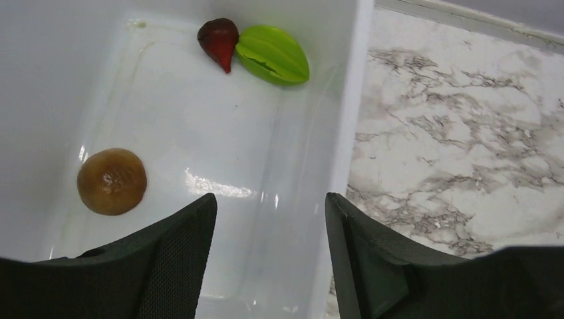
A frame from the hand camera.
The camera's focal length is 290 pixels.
In terms of depth, which comes first from the camera: the green fruit at pixel (274, 54) or the surface at (415, 68)? Tell me briefly. The green fruit at pixel (274, 54).
In terms of depth, which comes first from the camera: the surface at (416, 38) or the surface at (59, 205)? Tell me briefly. The surface at (59, 205).
In terms of depth, which comes first from the camera: the surface at (285, 40) or the surface at (350, 121)? Tell me briefly. The surface at (350, 121).
Need depth of the surface at (537, 78) from the camera. Report lengths in meters. Tell me briefly. About 0.443 metres from the camera.
what depth is the surface at (531, 165) at
Report lengths in meters. Tell me briefly. 0.420 metres or so.
So how far is the surface at (531, 165) from the green fruit at pixel (274, 54) (meters)? Tell me briefly. ~0.405 metres
Please estimate how far the surface at (350, 121) lies from the surface at (285, 40). Report lengths in meters. Tell me briefly. Approximately 0.170 metres.
